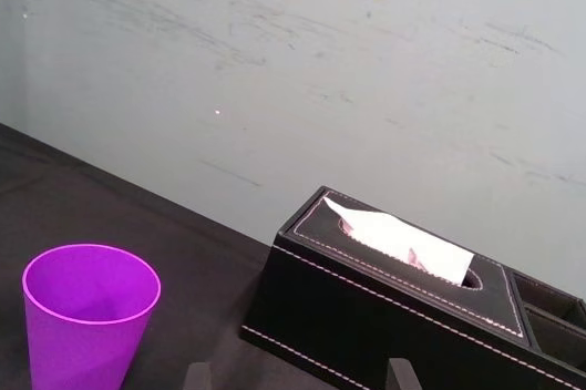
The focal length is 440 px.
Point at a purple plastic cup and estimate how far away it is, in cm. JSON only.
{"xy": [91, 294], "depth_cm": 24.9}
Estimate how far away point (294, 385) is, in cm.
30.7
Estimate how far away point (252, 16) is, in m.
0.639
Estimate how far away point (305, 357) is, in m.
0.318
